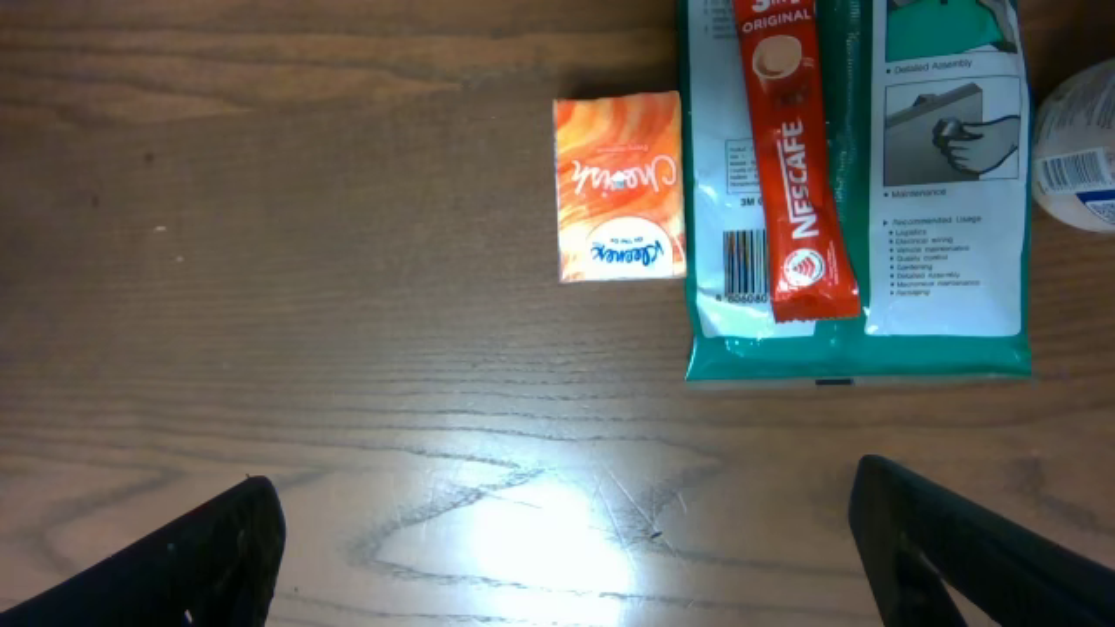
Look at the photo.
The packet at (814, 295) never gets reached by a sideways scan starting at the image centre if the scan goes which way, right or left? left
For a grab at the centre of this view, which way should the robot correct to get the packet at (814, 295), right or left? right
